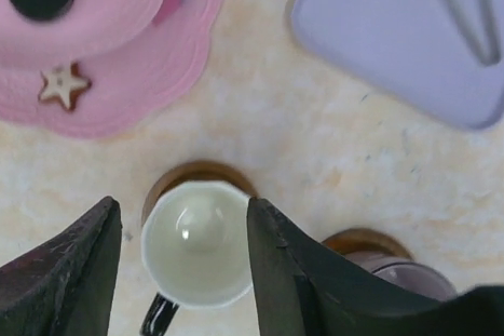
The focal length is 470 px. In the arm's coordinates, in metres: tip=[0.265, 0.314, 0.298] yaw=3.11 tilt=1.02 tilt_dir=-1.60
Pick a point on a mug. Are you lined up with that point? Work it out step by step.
Mug: pixel (198, 244)
Spot straight below the gripper: (189, 210)
Gap right in the picture ~ 0.006 m
Gap up in the picture ~ -0.026 m
Picture right, in the arm's axes = (cos(yaw), sin(yaw)) = (cos(3.11), sin(3.11)) = (-1.000, 0.032)
Picture up, in the arm's axes = (-sin(yaw), cos(yaw)) = (-0.032, -1.000)
Move = gap right * picture right + gap up * picture up = 0.006 * (-1.000, 0.032) + (-0.026) * (-0.032, -1.000) = (-0.005, 0.026) m
Goal = tip + move = (0.265, 0.314) + (-0.005, 0.026) = (0.260, 0.340) m
Distance to move = sqrt((-0.005)**2 + 0.026**2) = 0.026 m
Lined up (within 0.02 m)? 0.026 >= 0.02, so no
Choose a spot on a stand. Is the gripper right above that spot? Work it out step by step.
Stand: pixel (119, 101)
Spot straight below the gripper: (189, 210)
Gap right in the picture ~ -0.065 m
Gap up in the picture ~ 0.098 m
Picture right, in the arm's axes = (cos(yaw), sin(yaw)) = (cos(3.11), sin(3.11)) = (-1.000, 0.032)
Picture up, in the arm's axes = (-sin(yaw), cos(yaw)) = (-0.032, -1.000)
Move = gap right * picture right + gap up * picture up = -0.065 * (-1.000, 0.032) + 0.098 * (-0.032, -1.000) = (0.062, -0.100) m
Goal = tip + move = (0.265, 0.314) + (0.062, -0.100) = (0.327, 0.214) m
Distance to move = sqrt(0.062**2 + (-0.100)**2) = 0.118 m
Lined up (within 0.02 m)? 0.118 >= 0.02, so no
